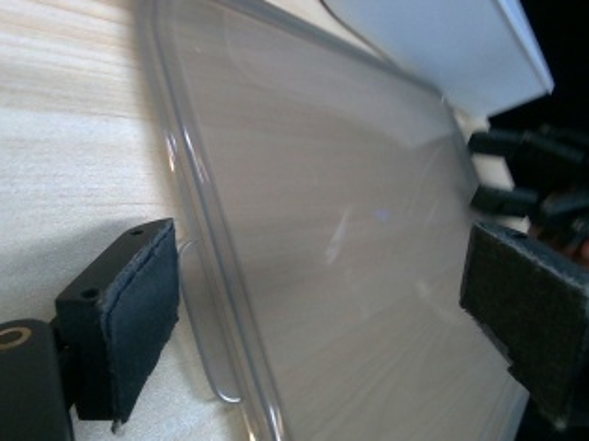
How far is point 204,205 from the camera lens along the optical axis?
12.4cm

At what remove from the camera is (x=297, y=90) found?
185 mm

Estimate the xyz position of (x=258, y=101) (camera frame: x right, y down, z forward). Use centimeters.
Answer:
(-1.4, -4.7, 16.0)

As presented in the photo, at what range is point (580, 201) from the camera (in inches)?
10.94

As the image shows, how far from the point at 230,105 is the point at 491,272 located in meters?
0.104

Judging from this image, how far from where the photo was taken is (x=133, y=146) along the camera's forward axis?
112mm

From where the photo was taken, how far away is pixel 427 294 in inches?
8.66

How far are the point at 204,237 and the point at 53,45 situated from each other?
0.211 ft

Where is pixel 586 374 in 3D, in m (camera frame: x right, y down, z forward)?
(0.048, 0.025, 0.067)

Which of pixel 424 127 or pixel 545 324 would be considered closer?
pixel 545 324

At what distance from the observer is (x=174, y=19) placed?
0.139 meters

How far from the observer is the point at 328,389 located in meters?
0.141

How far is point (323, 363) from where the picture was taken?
5.62 inches

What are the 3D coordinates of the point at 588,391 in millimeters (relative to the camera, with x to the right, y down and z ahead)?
(48, 28, 67)

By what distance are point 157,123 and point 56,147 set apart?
0.104 feet

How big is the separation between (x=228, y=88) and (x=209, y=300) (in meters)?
0.080

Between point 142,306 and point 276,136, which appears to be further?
point 276,136

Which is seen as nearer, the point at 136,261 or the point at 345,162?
the point at 136,261

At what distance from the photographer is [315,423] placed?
0.132 metres

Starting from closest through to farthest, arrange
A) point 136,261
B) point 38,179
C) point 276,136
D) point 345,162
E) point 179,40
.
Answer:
point 136,261
point 38,179
point 179,40
point 276,136
point 345,162

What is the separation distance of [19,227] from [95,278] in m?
0.036

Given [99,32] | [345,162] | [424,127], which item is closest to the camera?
[99,32]

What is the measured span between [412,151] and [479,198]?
0.077 meters
